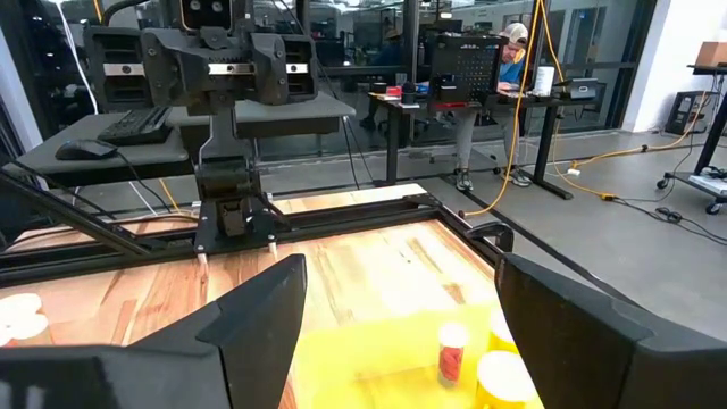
which nearer pixel (251,274) or pixel (21,134) ... Pixel (251,274)
nearest to cam (pixel (495,43)|pixel (544,102)) ... Pixel (495,43)
measured distance pixel (543,101) to pixel (348,239) ... 250 centimetres
pixel (543,101) camera range ... 264 centimetres
Euclidean distance pixel (251,274) to pixel (411,288) ... 23 centimetres
